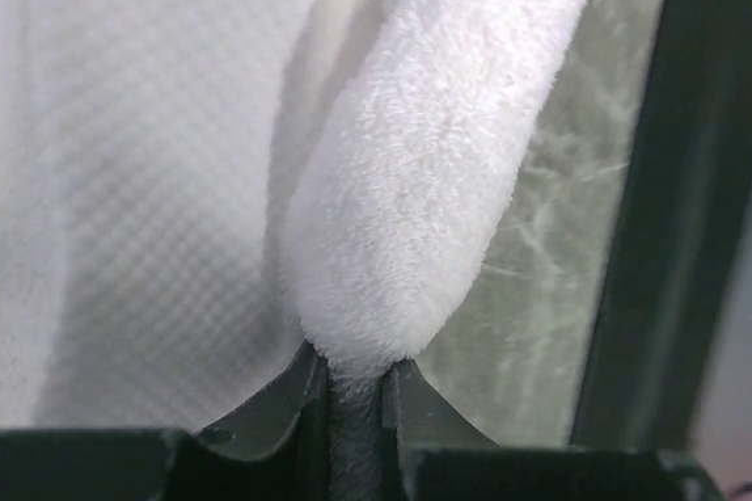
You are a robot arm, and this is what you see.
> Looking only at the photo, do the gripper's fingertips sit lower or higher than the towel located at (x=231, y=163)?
The gripper's fingertips are lower in the photo.
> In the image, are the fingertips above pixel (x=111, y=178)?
No.
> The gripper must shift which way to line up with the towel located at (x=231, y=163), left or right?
Going by the photo, left.
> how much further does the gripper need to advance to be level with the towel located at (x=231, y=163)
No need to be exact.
Still 1 in.
